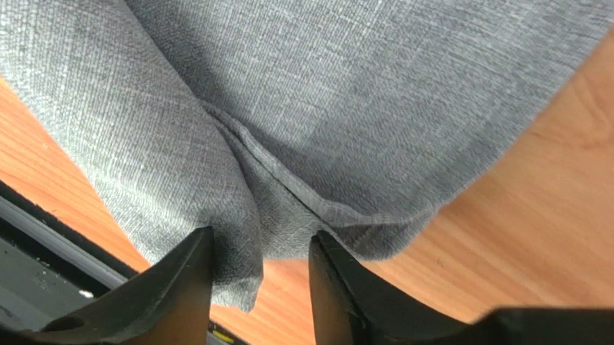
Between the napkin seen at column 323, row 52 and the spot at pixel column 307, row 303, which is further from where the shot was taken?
the spot at pixel column 307, row 303
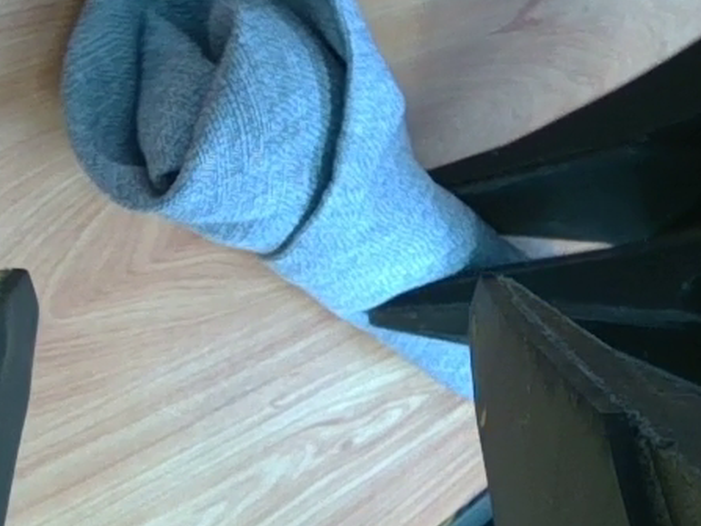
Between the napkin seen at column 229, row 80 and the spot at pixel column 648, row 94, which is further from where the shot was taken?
the spot at pixel column 648, row 94
